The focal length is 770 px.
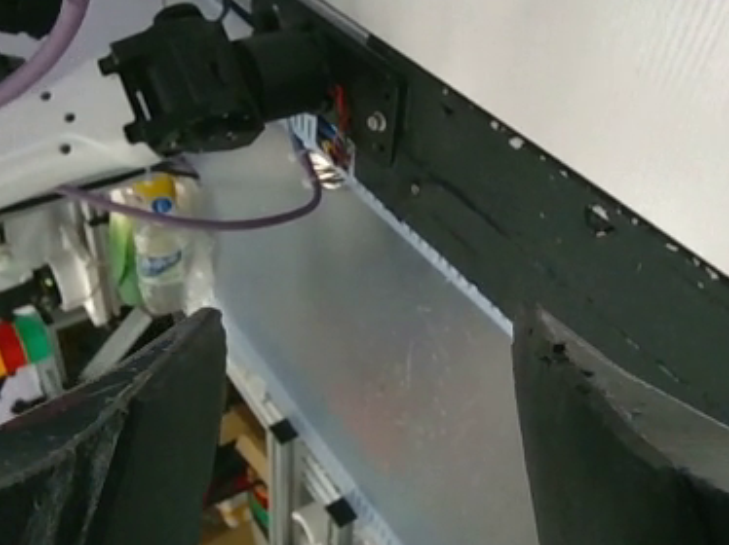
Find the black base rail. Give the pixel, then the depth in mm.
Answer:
[585,232], 400 mm

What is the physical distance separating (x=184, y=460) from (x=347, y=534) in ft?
2.434

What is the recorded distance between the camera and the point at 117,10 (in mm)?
771

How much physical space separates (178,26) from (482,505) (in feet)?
1.351

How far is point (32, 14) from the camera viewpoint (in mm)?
262

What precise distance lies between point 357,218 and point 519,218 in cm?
18.9

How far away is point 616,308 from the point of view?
400 millimetres

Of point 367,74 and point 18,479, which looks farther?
point 367,74

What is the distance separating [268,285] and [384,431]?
21.0 centimetres

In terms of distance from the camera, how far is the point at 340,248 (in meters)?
0.645

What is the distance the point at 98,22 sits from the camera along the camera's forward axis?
76.7 cm

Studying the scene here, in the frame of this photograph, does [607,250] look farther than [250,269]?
No

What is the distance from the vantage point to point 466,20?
0.421 meters

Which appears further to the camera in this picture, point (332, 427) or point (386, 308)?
point (332, 427)

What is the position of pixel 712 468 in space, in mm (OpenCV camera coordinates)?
(35, 19, 76)

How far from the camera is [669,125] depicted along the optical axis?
336mm

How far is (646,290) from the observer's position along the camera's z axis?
379mm

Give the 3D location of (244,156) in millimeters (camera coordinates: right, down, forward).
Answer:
(-118, -115, 752)
